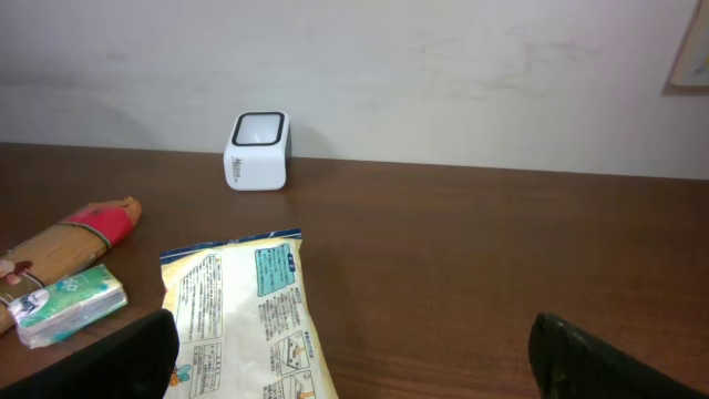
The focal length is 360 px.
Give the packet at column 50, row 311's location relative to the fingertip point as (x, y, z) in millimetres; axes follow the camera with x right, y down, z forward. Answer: [-245, 58, 195]
